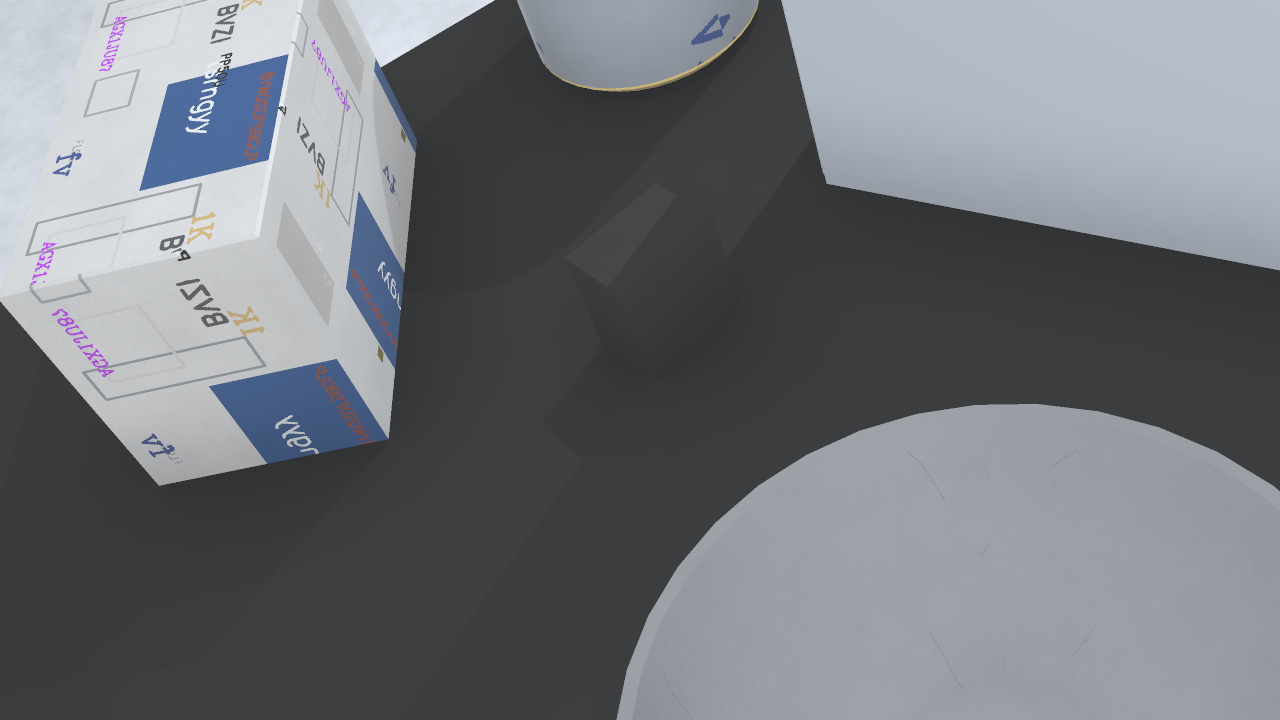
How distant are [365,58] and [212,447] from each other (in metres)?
0.125

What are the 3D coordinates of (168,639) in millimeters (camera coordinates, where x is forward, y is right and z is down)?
(379, -117, 70)

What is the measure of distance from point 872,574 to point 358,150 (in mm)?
196

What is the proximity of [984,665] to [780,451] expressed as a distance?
0.077 m

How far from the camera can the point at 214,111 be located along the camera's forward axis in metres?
0.382

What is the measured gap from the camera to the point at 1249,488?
0.914 feet

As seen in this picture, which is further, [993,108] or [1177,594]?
[993,108]

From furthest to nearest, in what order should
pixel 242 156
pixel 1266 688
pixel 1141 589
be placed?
pixel 242 156
pixel 1141 589
pixel 1266 688

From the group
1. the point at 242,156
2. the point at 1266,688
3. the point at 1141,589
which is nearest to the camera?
the point at 1266,688

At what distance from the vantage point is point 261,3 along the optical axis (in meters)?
0.409

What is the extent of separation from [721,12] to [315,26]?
0.398 feet

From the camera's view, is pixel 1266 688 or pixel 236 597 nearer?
pixel 1266 688

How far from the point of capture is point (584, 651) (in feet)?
1.131

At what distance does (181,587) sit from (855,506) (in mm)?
180

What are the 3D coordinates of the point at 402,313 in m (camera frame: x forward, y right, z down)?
(0.433, -0.068, -0.013)

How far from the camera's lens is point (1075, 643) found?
309mm

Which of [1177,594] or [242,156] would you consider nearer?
[1177,594]

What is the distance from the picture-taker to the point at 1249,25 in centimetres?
31.3

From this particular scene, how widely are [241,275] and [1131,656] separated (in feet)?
0.697

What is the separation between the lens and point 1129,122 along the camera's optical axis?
13.76 inches

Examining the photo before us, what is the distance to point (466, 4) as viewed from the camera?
1725 mm

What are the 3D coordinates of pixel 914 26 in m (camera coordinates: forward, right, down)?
(0.360, 0.065, -0.079)

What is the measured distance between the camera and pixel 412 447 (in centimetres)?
39.9
